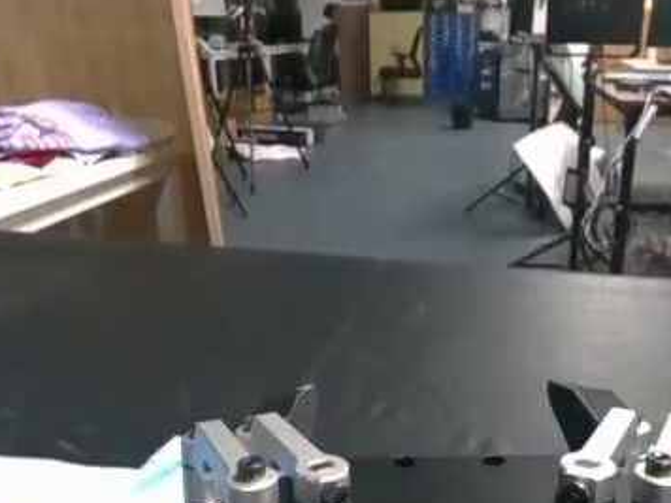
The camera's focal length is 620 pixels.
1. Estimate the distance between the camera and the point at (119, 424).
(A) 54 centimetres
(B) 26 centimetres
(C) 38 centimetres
C
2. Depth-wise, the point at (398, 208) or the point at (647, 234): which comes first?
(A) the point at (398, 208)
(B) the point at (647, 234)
B
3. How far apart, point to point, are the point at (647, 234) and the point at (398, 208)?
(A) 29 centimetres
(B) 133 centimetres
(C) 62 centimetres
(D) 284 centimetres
B
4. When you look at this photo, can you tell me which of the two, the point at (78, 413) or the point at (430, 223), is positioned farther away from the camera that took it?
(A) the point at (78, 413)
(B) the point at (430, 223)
B
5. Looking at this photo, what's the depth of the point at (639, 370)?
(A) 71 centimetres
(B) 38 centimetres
B
